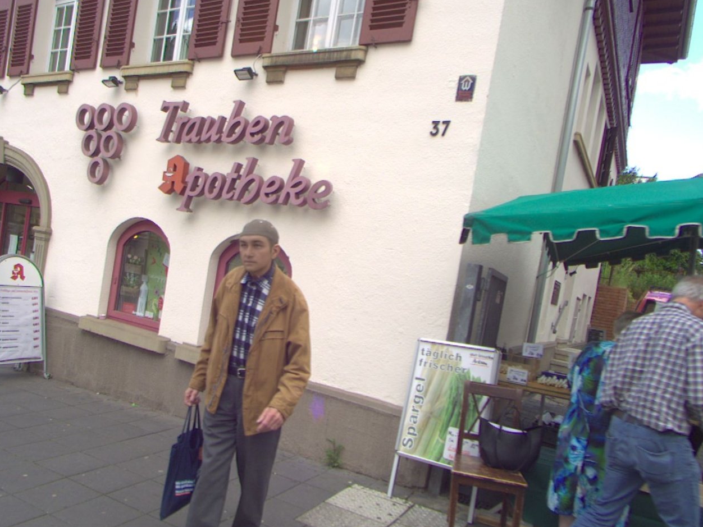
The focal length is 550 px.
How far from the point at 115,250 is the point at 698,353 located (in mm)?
5737

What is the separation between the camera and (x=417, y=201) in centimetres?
467

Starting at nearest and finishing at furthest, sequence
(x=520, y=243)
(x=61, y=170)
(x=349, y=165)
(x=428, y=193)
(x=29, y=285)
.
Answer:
(x=520, y=243), (x=428, y=193), (x=349, y=165), (x=29, y=285), (x=61, y=170)

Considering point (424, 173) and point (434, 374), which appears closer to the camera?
point (434, 374)

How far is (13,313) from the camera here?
243 inches

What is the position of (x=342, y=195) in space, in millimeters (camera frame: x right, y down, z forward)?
(-87, -575, 4978)

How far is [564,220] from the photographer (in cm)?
332

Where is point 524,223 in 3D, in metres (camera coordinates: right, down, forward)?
(1.01, -0.23, 3.42)

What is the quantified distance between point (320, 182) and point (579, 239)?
7.68 feet

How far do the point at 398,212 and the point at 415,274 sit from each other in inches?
20.8

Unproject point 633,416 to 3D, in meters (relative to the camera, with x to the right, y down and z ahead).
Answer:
(1.40, 0.74, 2.87)

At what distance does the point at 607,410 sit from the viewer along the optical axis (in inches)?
123

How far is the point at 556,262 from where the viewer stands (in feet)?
22.8

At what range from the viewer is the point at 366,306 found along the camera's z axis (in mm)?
4770

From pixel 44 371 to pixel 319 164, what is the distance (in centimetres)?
437

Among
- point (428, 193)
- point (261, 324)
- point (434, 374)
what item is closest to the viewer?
point (261, 324)

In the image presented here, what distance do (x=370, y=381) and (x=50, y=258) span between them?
15.2ft

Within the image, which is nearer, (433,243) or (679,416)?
(679,416)

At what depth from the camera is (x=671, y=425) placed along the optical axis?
2748 mm

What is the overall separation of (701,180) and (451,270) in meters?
1.86

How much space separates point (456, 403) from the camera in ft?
13.6

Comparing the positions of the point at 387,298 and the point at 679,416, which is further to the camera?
the point at 387,298

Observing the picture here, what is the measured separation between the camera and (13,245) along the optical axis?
324 inches
